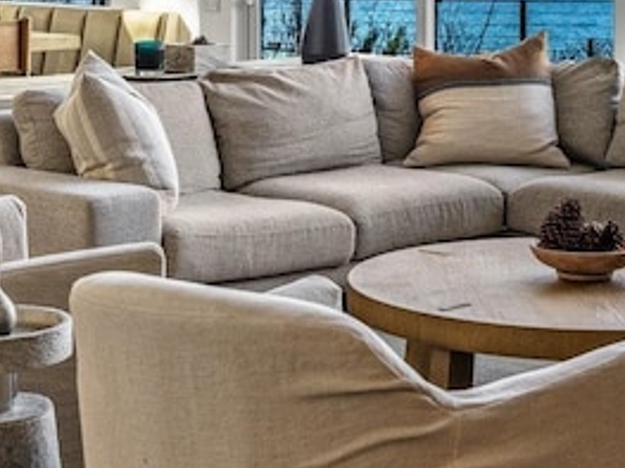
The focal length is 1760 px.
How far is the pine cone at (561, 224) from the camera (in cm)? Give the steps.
Edge pixels: (565, 198), (565, 251)
True span ≈ 13.2 cm
Apparent span = 251 - 198 = 53 px
Depth = focal length × true span / apparent span = 1760 × 13.2 / 53 = 438.3 cm
